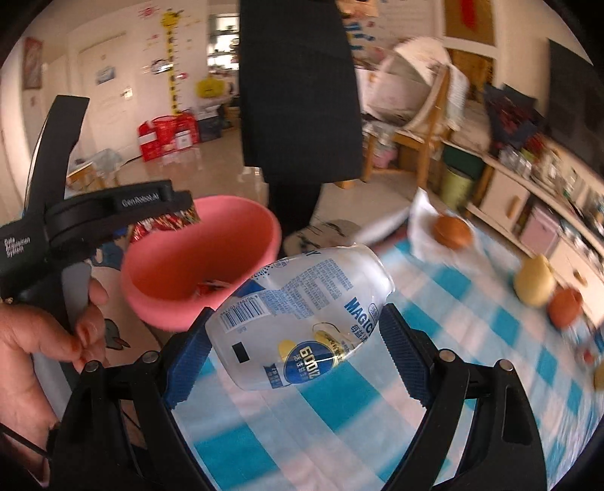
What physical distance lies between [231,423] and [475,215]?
62.99 inches

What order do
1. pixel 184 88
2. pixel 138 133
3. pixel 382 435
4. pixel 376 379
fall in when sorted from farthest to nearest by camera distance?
pixel 184 88
pixel 138 133
pixel 376 379
pixel 382 435

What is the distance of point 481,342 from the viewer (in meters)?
0.199

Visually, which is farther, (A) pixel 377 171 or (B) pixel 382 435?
(A) pixel 377 171

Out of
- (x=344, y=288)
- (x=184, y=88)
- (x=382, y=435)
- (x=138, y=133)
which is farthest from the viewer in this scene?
(x=184, y=88)

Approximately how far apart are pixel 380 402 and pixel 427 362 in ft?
0.482

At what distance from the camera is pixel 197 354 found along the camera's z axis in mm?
86

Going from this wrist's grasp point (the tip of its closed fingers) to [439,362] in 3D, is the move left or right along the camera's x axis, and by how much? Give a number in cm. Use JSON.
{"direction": "right", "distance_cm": 5.0}

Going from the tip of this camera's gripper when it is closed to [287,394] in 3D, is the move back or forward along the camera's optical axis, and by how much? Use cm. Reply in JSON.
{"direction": "forward", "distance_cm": 4.9}

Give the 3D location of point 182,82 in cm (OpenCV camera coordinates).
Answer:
(-152.8, -215.7, 219.8)

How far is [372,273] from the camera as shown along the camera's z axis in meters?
0.111

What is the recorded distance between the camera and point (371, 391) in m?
0.177

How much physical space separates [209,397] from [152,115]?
10.845ft

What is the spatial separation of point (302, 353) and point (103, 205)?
0.123 meters

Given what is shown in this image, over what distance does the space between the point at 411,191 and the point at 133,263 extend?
1627 millimetres

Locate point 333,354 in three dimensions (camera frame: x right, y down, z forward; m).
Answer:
(0.015, 0.045, 0.089)

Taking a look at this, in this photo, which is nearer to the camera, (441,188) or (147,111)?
(441,188)

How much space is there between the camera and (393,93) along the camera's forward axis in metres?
1.052

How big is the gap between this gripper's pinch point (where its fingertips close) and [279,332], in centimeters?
4.1

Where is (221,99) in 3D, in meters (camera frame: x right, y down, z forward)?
(-1.032, -1.965, 2.509)

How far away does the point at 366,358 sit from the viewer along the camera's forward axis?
0.670ft

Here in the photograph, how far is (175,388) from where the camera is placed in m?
0.062

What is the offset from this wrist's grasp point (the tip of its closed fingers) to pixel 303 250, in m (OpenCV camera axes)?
(0.012, -0.027, 0.486)

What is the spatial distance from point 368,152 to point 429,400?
1.556m

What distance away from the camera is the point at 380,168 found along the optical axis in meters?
1.629

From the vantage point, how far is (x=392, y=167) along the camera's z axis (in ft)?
5.582
